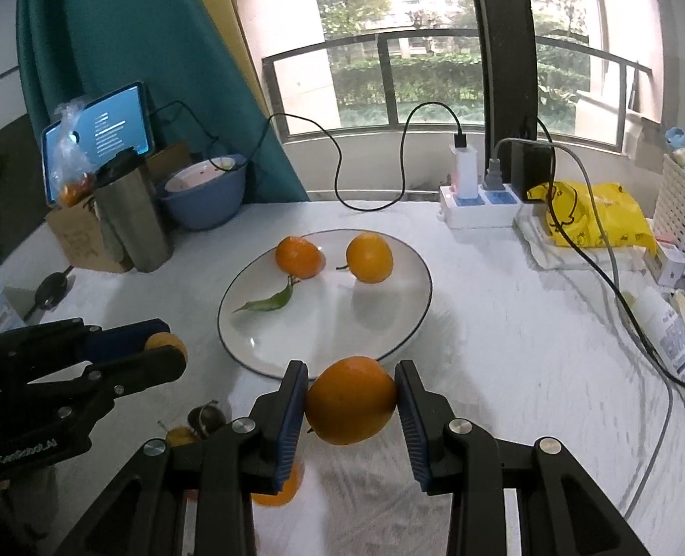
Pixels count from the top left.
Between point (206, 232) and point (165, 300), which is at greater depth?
Point (206, 232)
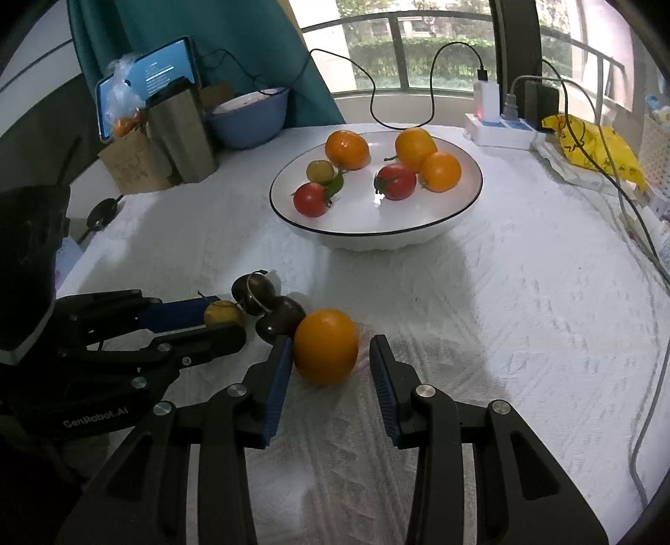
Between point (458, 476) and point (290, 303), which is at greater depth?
Point (290, 303)
